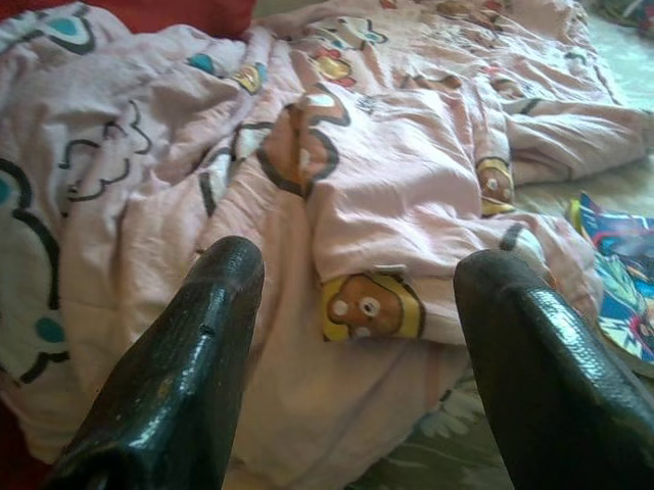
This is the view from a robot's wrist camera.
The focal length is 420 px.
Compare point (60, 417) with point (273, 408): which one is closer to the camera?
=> Between point (60, 417) and point (273, 408), the one that comes first in depth is point (273, 408).
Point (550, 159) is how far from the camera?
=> The distance from the camera to point (550, 159) comes out to 0.433 meters.
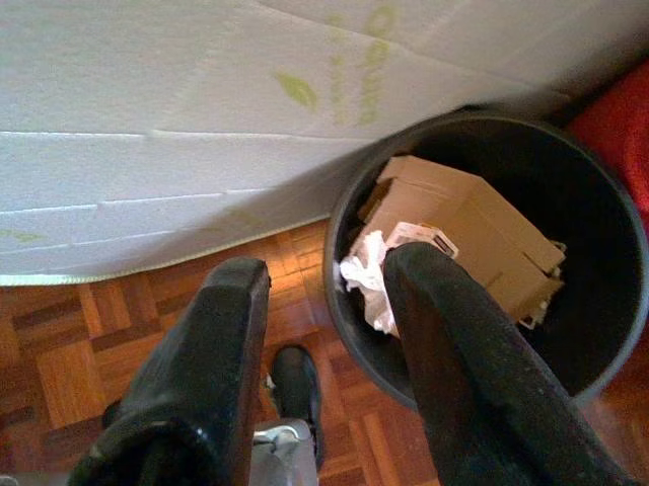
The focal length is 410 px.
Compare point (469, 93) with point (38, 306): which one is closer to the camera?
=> Between point (469, 93) and point (38, 306), the one that comes first in depth is point (469, 93).
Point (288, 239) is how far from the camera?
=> The distance from the camera to point (288, 239) comes out to 0.653 meters.
